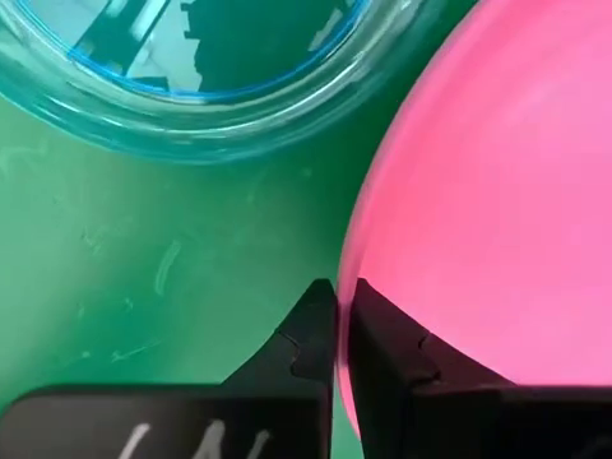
Prompt: Point [250, 316] is how far from the camera? No need to be exact. Spell it out.
Response: eighteen centimetres

Prompt: What depth would a depth sensor at the camera report for point [306, 276]? No need to be exact. Spell it out.
Response: eighteen centimetres

Prompt: Find the distance between point [103, 346] and point [250, 316]. No need to be exact. Spell it out.
Response: seven centimetres

Prompt: nearer the camera? point [24, 218] or point [346, 341]
Response: point [346, 341]

Prompt: How far back from the lens is point [357, 332]? No need to be exact. Spell it out.
Response: nine centimetres

Prompt: What depth does the camera see point [103, 346] at? No need to be exact. Spell it out.
Response: eighteen centimetres

Prompt: How far do you reckon point [24, 218] is from point [357, 332]? No need to be exact. Spell it out.
Response: fourteen centimetres

Prompt: Say the depth of point [166, 209]. No need to be exact. Spell it out.
Response: sixteen centimetres

